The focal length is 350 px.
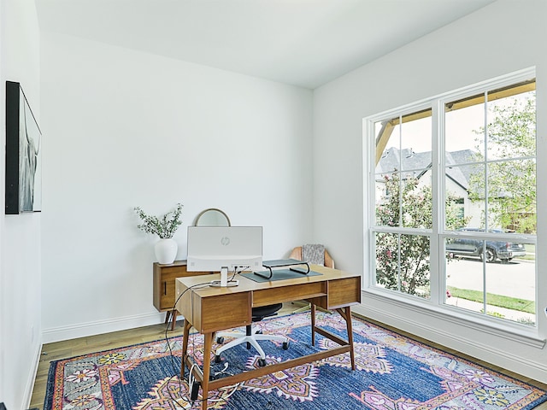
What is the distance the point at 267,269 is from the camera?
2.94 meters

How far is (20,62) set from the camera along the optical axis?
80.7 inches

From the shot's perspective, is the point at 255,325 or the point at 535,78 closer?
the point at 535,78

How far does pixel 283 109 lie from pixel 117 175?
2233 millimetres

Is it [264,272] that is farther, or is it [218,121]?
[218,121]

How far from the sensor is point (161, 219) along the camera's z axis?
12.2 feet

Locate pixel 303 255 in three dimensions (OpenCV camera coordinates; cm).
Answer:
(40, 67, 459)

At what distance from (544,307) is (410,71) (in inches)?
92.5

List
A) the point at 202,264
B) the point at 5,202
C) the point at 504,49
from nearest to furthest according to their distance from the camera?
1. the point at 5,202
2. the point at 202,264
3. the point at 504,49

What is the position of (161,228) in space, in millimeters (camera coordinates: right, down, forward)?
(-1145, 239, 3555)

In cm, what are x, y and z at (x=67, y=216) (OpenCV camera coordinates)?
(-193, 11, 328)

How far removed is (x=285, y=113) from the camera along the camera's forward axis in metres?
4.61

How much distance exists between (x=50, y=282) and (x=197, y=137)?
2040mm

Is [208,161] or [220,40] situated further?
[208,161]

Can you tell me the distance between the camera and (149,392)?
2316 mm

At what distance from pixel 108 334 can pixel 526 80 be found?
13.9 feet

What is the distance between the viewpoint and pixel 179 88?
3.86 metres

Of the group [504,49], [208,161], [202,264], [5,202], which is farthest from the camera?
[208,161]

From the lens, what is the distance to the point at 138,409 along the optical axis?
212 cm

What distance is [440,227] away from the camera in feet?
10.8

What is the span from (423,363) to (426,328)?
57cm

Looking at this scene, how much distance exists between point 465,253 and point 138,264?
3.15 meters

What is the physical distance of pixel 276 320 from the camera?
148 inches
